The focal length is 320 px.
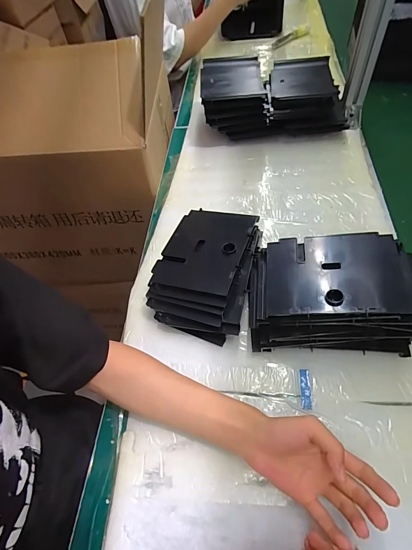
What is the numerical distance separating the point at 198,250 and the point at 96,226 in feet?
1.217

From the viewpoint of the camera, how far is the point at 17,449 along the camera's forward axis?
0.323 meters

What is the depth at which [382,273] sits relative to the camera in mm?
386

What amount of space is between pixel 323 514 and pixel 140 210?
606 mm

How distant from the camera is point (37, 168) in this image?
646 mm

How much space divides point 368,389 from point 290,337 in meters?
0.113

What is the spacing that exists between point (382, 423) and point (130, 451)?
30.3 cm

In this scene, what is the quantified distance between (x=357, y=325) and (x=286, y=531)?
23.3cm

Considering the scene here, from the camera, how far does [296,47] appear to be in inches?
38.50

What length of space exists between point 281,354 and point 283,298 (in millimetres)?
84

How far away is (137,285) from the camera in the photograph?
1.769ft

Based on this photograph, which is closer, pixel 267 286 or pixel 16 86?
pixel 267 286

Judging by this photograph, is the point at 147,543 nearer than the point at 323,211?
Yes

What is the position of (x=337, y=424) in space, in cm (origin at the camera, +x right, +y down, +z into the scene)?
(15.7, 17.8, 37.5)

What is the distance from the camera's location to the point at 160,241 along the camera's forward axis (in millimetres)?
574

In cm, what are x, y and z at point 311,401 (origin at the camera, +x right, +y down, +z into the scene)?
(13.2, 15.7, 39.2)

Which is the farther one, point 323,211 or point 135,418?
point 323,211

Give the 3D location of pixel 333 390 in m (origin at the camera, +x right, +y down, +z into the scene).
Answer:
(0.161, 0.145, 0.396)

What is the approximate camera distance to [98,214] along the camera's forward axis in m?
0.722

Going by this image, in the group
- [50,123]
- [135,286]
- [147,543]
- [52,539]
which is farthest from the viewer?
[50,123]

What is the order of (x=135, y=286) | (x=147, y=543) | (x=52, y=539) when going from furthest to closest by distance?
(x=135, y=286), (x=52, y=539), (x=147, y=543)

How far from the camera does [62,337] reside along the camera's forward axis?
0.363 metres

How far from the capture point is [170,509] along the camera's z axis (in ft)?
1.147
